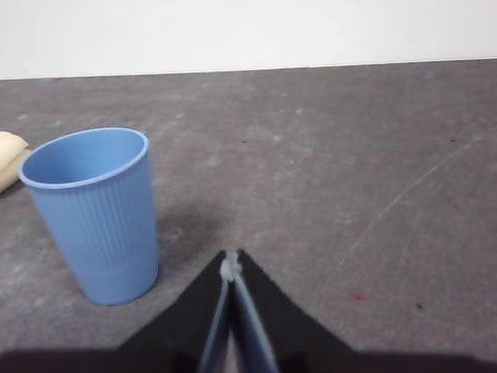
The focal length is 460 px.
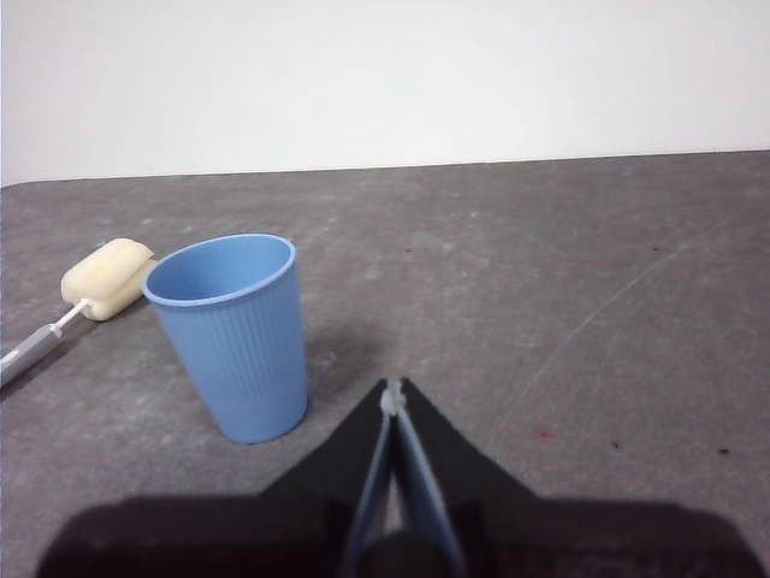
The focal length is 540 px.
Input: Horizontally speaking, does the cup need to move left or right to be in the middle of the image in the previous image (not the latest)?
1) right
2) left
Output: 1
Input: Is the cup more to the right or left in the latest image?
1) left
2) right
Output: 1
